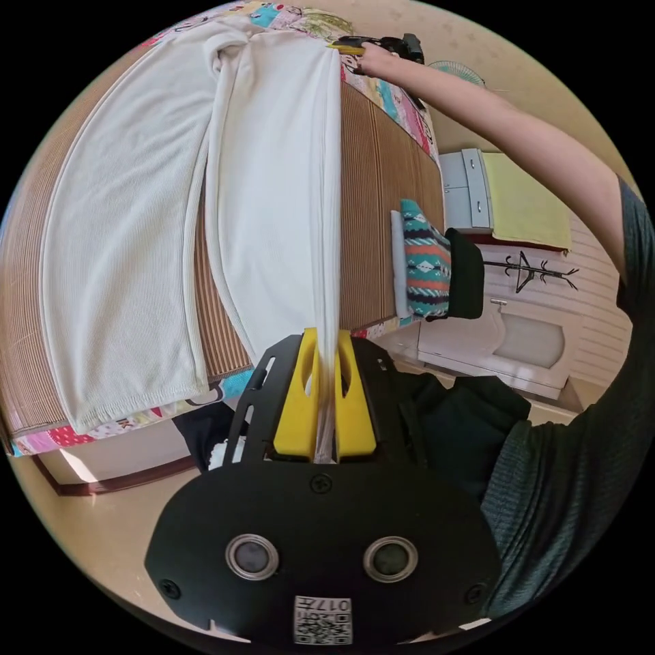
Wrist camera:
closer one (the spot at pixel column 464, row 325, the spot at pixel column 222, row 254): spot at pixel column 222, row 254
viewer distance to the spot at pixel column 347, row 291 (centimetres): 45.0
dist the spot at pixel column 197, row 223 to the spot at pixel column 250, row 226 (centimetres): 8.1
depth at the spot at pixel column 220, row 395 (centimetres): 28.5
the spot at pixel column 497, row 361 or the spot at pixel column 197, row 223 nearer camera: spot at pixel column 197, row 223
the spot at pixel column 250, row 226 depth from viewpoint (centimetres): 24.8
